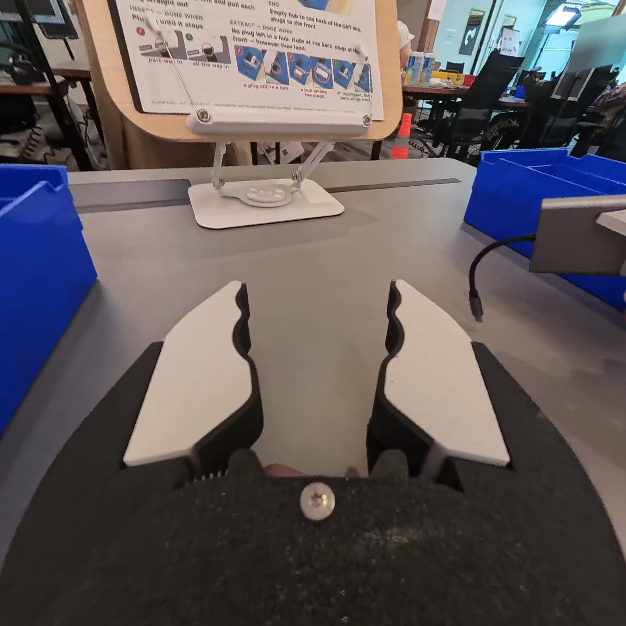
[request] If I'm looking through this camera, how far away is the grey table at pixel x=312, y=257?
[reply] 13.8 in
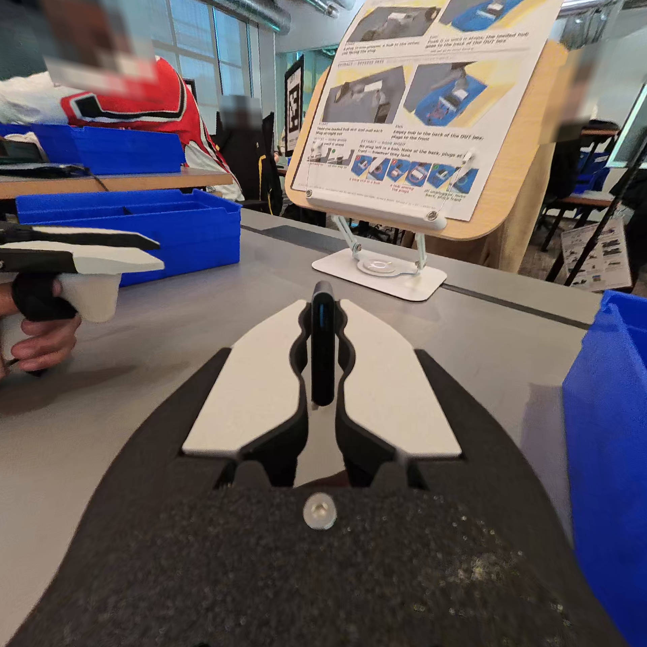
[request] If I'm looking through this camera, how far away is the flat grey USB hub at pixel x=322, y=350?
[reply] 5.1 in
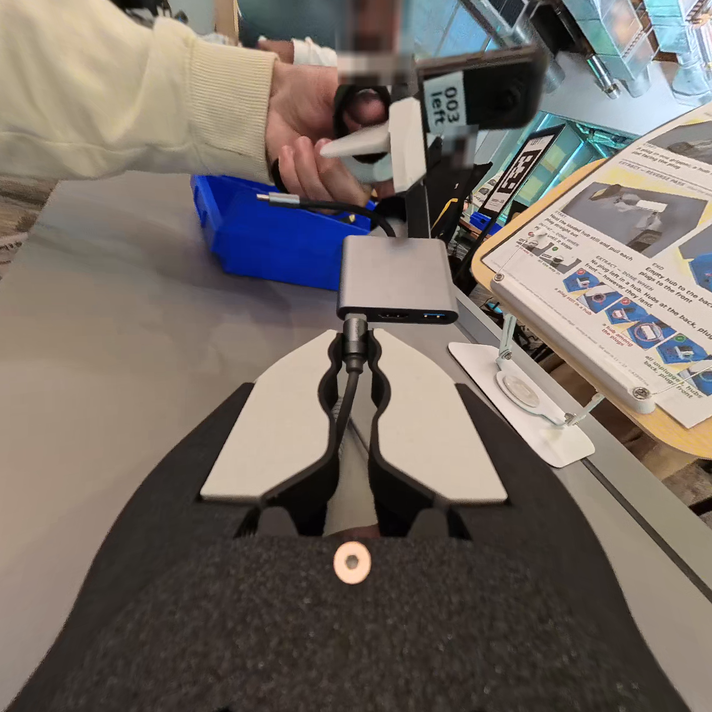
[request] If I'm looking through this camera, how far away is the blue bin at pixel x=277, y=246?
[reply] 14.1 in
